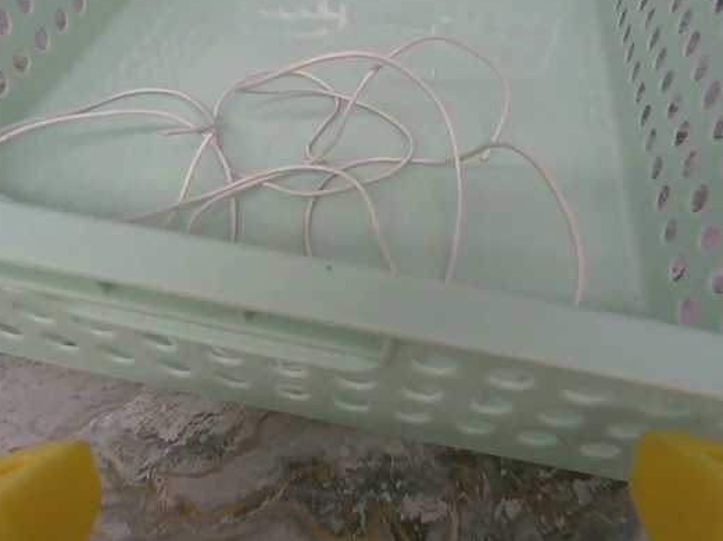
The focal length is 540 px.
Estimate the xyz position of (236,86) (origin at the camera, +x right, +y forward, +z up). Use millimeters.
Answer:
(-54, 230, 79)

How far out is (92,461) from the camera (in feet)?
0.311

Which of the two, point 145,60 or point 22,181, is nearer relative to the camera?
point 22,181

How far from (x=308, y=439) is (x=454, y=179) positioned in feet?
0.365

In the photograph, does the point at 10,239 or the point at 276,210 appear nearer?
the point at 10,239

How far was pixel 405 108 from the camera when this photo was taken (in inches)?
9.04

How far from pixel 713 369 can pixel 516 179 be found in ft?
0.465

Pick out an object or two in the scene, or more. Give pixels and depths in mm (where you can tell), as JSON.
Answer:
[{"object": "light green basket", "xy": [328, 297], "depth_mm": 79}, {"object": "pale cable", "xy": [328, 144]}]

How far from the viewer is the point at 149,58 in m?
0.236

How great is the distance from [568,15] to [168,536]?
0.966 ft

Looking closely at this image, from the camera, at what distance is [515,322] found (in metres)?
0.077

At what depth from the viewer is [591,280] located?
7.14 inches

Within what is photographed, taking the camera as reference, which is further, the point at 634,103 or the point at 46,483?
the point at 634,103

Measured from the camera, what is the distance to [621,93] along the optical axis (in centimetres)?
22.8

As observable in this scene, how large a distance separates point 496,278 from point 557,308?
10.4cm

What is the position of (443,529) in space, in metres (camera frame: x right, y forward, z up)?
(0.021, 0.137, -0.065)

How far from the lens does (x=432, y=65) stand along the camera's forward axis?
24.9cm

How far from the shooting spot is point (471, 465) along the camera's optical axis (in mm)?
147
